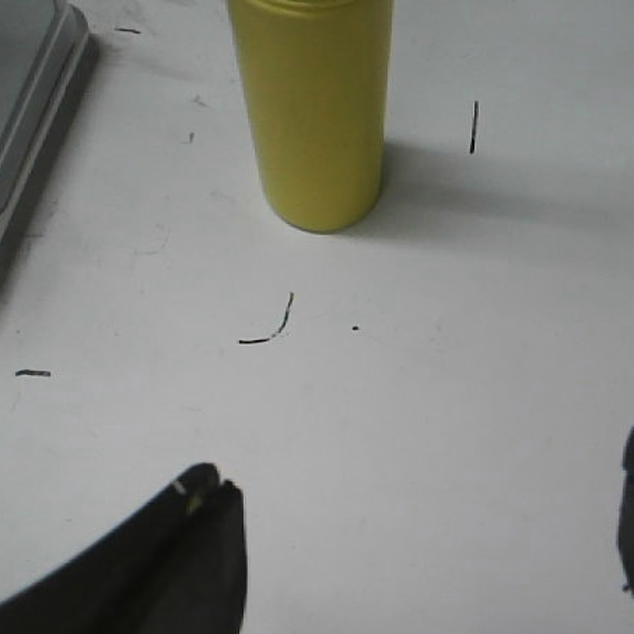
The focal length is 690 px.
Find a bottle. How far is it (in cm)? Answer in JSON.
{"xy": [314, 56], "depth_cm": 25.4}
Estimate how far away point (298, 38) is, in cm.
24.6
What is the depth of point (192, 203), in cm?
36.4
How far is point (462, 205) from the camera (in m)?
0.38
